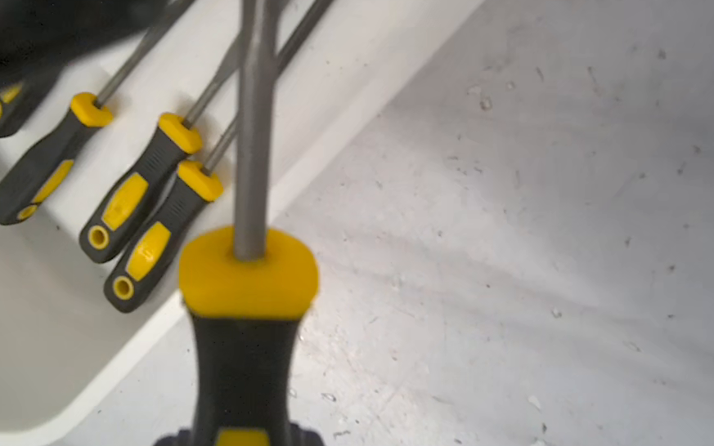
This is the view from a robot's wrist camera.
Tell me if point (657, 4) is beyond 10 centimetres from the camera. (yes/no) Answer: Yes.
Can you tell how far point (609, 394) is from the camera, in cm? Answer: 19.0 centimetres.
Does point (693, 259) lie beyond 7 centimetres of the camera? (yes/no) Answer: Yes.
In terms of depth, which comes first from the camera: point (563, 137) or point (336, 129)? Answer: Point (336, 129).
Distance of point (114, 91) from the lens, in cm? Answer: 19.0 centimetres.
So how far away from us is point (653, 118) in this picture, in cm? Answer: 17.2 centimetres.
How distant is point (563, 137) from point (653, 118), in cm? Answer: 2.3 centimetres.
